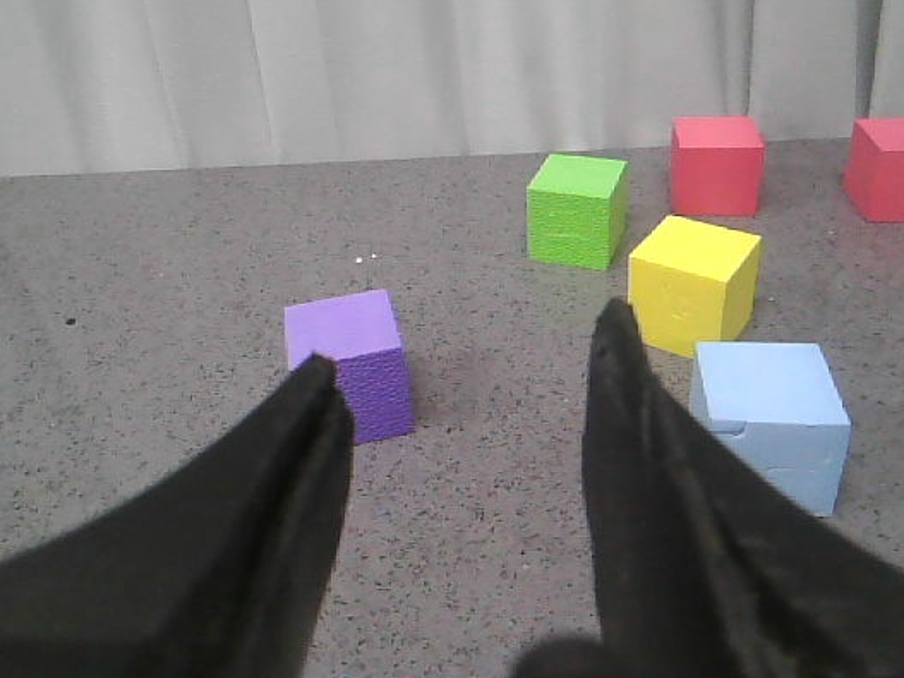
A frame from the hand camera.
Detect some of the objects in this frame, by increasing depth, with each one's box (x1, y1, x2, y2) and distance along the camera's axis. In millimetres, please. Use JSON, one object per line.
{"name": "light blue cube", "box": [691, 342, 851, 517], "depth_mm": 389}
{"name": "purple cube", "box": [285, 290, 413, 445], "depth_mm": 456}
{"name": "yellow cube", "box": [628, 215, 762, 357], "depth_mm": 487}
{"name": "green cube", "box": [527, 154, 628, 269], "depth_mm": 587}
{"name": "red cube", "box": [671, 117, 765, 216], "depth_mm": 639}

